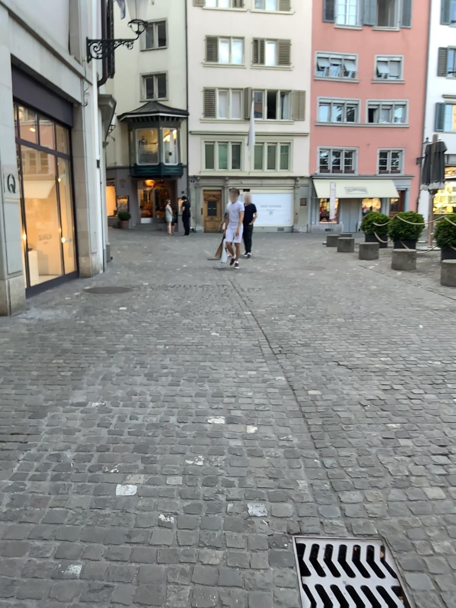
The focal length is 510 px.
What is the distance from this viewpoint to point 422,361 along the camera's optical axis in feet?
14.2

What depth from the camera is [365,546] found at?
208 centimetres

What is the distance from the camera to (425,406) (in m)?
3.38

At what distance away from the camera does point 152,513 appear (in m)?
2.22

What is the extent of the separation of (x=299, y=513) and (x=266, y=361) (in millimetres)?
2165

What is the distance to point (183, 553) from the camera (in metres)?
1.98

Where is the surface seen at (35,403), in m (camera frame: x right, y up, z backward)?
(-1.27, -0.71, -3.37)

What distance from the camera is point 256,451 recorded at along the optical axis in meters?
2.81

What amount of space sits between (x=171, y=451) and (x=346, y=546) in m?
1.07

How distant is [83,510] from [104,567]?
376 millimetres

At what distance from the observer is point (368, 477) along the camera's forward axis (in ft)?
8.36

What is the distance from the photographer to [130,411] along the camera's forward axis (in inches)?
130

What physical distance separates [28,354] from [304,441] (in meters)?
2.65

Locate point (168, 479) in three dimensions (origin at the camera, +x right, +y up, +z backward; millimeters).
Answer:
(-285, -889, -2482)

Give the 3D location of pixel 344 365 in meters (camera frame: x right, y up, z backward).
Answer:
(0.98, -0.57, -4.26)

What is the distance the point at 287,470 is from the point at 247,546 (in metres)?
0.63

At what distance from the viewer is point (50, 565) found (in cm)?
188
